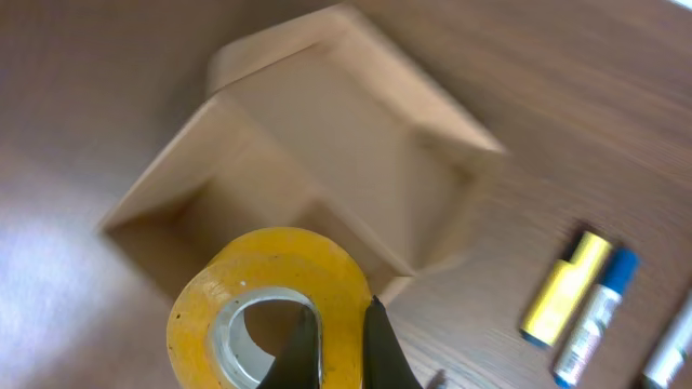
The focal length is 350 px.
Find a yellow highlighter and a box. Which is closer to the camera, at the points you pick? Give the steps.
Yellow highlighter: pixel (575, 271), depth ≈ 31.7 cm
Box: pixel (328, 146), depth ≈ 27.2 cm
Compare the depths: 27.2 < 31.7
Closer: box
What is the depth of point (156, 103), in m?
0.359
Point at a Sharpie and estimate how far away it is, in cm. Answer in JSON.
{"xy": [609, 291], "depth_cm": 31.7}
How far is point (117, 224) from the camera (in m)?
0.272
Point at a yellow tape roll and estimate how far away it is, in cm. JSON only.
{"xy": [267, 269], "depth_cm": 8.5}
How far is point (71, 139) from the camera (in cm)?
36.4
